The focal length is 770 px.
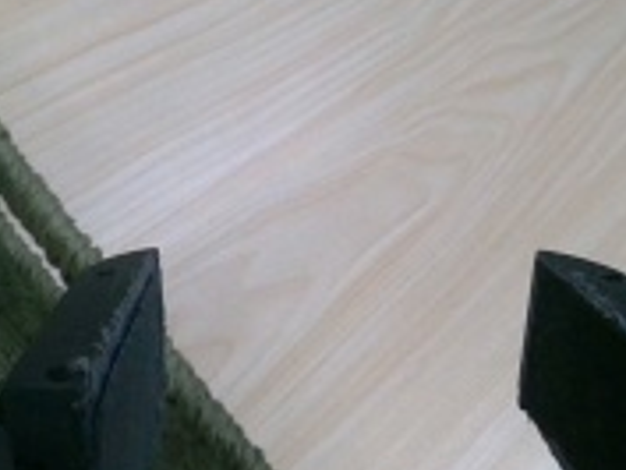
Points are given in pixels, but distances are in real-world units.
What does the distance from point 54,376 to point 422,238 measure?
0.264 metres

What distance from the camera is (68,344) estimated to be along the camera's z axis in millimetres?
78

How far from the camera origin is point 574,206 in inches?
14.25

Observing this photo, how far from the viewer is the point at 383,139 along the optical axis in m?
0.345

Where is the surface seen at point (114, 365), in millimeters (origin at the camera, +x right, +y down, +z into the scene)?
(-21, 14, 79)

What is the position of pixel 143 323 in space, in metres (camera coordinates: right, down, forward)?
(-0.021, 0.011, 0.092)

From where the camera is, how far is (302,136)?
0.331 metres

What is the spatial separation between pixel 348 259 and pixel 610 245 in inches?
5.16

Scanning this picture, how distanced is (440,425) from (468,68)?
0.590 ft

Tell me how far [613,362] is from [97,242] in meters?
0.228

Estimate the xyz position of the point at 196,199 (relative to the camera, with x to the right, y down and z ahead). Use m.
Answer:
(-0.046, -0.014, 0.301)

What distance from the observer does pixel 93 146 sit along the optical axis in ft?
0.975

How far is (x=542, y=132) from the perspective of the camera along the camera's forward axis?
377mm

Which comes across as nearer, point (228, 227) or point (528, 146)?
point (228, 227)

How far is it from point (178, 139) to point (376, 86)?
0.100 m

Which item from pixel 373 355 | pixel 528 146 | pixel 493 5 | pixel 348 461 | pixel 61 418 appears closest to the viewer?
pixel 61 418

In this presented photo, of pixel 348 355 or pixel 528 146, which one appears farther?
pixel 528 146

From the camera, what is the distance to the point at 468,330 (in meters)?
0.314

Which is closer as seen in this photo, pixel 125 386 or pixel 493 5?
pixel 125 386

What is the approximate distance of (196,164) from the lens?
30.8 cm

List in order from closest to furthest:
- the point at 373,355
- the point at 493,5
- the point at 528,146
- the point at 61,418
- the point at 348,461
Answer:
1. the point at 61,418
2. the point at 348,461
3. the point at 373,355
4. the point at 528,146
5. the point at 493,5

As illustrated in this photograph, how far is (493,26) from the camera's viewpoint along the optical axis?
1.314ft

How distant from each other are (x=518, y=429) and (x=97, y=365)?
25.5 cm
